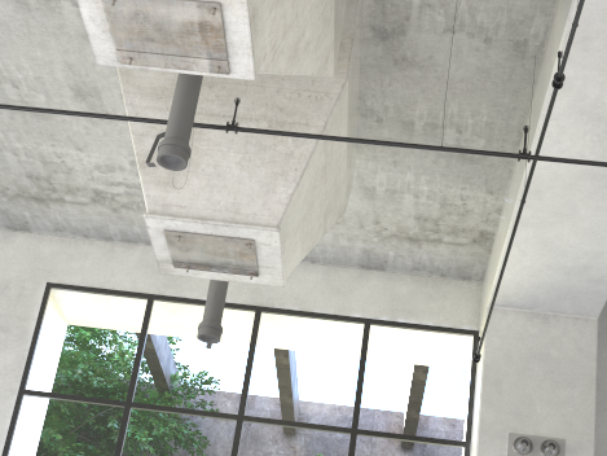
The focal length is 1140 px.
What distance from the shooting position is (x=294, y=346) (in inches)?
1180

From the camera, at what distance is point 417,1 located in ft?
35.6

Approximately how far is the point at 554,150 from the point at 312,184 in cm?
273

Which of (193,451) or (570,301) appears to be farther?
(193,451)

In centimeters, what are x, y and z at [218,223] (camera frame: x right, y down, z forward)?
(-70, -3, 939)

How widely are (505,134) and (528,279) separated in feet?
6.91

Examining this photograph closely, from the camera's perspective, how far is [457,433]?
35.1m

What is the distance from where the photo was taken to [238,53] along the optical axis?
285 inches

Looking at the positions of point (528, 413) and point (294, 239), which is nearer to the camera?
point (294, 239)

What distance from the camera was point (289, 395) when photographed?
32422 mm

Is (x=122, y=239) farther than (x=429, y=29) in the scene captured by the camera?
Yes

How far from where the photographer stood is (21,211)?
15.6 m

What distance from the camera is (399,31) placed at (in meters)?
11.3

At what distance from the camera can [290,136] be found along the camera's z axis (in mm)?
9276

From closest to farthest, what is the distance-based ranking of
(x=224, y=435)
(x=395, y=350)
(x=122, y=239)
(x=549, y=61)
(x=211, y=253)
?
1. (x=211, y=253)
2. (x=549, y=61)
3. (x=122, y=239)
4. (x=395, y=350)
5. (x=224, y=435)

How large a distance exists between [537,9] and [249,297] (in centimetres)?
635

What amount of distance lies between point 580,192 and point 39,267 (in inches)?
303

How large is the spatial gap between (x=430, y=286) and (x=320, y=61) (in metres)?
7.11

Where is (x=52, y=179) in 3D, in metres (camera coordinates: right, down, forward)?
(-3.22, -0.61, 14.72)

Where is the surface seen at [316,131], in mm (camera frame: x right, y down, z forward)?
(113, -820, 9840)

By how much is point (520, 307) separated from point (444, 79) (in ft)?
12.6

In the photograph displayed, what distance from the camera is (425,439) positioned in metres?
14.4

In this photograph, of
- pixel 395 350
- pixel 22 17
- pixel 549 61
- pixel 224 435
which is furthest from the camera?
pixel 224 435
